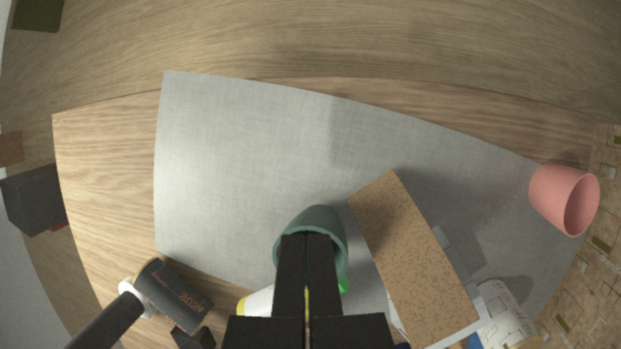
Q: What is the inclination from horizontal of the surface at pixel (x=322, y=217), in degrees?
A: 84 deg.
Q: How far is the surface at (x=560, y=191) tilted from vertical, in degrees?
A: 1 deg.
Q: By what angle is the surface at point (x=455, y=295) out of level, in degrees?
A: 51 deg.
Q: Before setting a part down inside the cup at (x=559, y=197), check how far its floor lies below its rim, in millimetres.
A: 66 millimetres.
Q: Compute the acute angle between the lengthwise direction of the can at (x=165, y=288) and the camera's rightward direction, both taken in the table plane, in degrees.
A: 37 deg.
